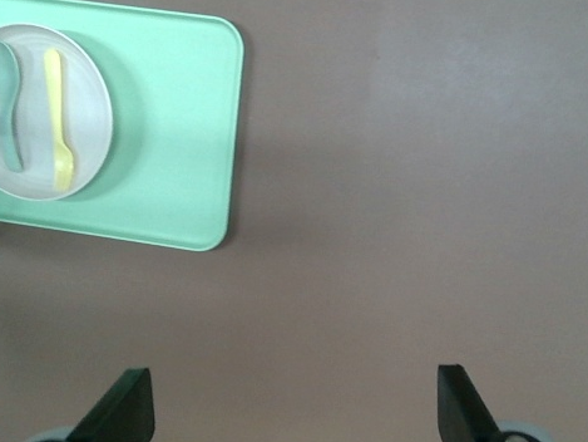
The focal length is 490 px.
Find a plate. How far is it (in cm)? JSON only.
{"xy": [87, 99], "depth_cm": 55.8}
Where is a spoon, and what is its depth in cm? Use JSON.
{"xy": [3, 62], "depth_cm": 53.7}
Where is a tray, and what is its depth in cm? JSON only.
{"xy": [169, 65], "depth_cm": 54.4}
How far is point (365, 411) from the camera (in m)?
0.607
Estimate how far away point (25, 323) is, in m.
0.624
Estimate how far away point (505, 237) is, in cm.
55.1
